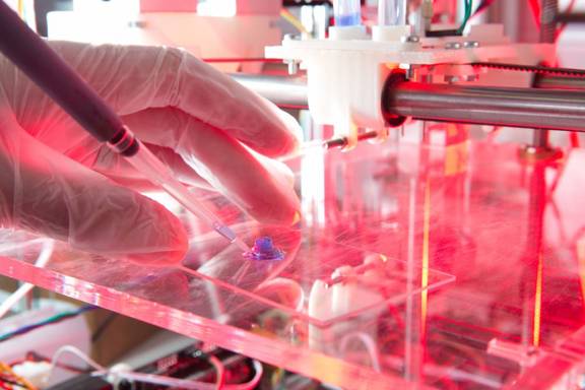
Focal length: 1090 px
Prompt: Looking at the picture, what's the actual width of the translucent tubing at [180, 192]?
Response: 5 millimeters

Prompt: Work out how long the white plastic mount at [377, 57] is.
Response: 118 millimeters

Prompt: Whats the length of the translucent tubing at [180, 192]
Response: 53 millimeters

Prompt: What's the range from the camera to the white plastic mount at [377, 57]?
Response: 447 millimeters

